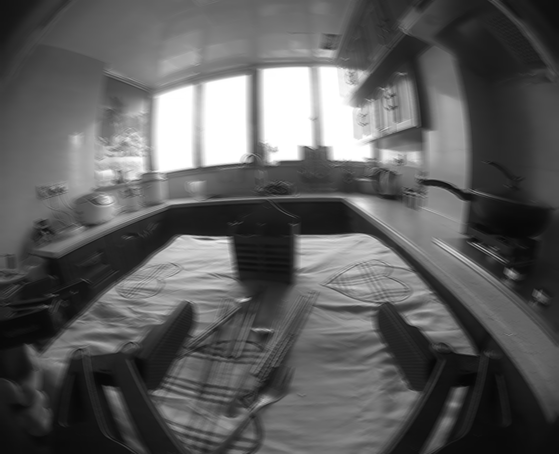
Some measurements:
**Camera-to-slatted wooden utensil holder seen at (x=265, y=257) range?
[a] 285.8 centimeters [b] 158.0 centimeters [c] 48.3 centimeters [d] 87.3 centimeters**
c

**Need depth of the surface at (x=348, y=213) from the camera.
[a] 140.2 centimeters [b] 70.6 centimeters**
a

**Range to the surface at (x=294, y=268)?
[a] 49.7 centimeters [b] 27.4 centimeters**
a

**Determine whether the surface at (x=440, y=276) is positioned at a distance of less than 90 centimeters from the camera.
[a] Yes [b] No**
a

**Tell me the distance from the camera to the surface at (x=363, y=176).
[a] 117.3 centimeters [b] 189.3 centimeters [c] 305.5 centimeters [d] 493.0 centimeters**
b

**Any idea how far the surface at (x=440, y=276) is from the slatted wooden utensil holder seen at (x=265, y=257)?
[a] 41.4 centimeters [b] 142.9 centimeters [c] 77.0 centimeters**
a

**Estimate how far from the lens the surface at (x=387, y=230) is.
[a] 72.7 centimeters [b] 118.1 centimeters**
a

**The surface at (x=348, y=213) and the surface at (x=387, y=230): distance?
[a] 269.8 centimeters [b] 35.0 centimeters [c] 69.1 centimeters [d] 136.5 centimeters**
c

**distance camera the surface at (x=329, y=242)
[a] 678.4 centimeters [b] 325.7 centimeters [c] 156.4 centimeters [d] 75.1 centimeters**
d

